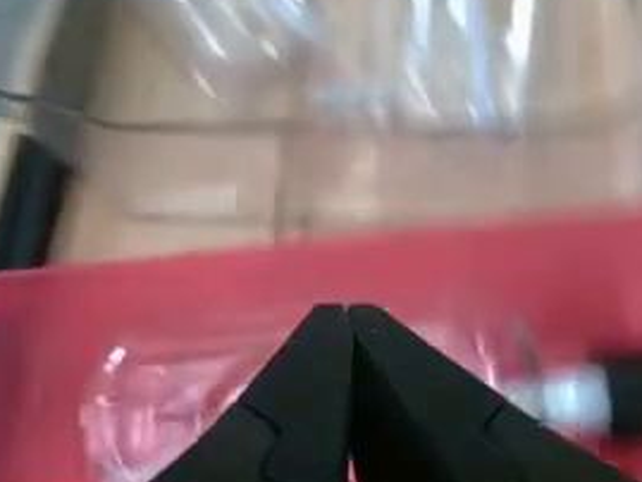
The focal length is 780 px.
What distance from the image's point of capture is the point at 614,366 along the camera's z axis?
0.229m

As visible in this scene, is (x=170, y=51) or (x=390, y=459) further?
(x=170, y=51)

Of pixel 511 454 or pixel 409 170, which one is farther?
pixel 409 170

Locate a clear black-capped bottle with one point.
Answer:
(585, 399)

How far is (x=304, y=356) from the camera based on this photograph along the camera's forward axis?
0.288ft

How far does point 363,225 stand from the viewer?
30.7cm

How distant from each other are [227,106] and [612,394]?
0.648 ft

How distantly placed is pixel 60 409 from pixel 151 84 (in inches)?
6.21

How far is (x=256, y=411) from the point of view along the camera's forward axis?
73 mm

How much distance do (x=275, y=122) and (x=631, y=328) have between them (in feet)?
0.544

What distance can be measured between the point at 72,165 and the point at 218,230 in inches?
2.93

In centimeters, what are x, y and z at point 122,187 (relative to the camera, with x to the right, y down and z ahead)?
(-8.6, -2.3, 32.8)

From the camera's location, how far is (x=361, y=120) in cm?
32.7

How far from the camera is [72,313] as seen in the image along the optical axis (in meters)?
0.252

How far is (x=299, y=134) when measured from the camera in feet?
1.076

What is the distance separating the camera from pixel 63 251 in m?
0.318

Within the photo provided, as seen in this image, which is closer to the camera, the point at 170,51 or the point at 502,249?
the point at 502,249

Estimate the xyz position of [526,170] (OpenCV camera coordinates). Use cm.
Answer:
(8.0, -2.8, 30.8)
